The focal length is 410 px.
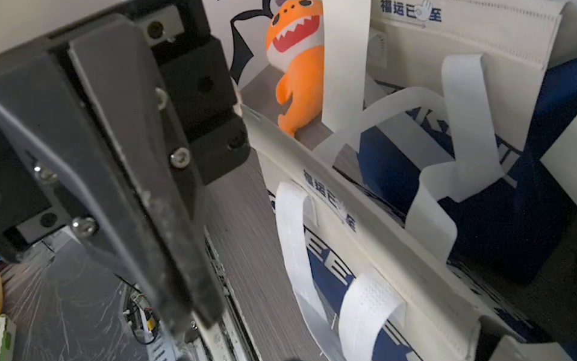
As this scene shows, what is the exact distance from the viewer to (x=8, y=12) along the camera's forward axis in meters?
0.113

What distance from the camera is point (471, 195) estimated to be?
310mm

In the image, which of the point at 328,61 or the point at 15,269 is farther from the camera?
the point at 15,269

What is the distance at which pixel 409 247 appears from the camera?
0.656ft

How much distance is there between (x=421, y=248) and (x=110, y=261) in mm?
156

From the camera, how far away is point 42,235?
0.461 feet

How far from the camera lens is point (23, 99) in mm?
97

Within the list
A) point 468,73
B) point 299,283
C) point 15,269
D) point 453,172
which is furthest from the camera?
point 15,269

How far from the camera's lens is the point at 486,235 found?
0.356 metres

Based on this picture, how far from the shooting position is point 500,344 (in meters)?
0.164

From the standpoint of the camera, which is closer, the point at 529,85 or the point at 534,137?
the point at 529,85

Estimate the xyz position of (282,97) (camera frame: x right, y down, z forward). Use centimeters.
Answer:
(-1.4, -12.9, 66.2)

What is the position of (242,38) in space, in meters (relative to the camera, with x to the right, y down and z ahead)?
(-0.096, -0.265, 0.785)

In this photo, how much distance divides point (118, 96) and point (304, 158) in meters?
0.162

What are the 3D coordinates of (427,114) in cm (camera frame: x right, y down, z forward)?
(11.4, -5.3, 34.7)

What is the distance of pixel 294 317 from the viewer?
491 millimetres

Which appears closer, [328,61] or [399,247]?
[399,247]

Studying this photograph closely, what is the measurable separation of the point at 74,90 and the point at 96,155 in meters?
0.023

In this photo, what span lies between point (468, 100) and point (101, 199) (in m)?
0.253

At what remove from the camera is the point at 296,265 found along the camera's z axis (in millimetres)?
304

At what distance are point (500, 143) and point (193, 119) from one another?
0.221 meters

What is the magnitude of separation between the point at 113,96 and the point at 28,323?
2.551ft

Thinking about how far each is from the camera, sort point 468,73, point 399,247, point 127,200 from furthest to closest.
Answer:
point 468,73 > point 399,247 > point 127,200
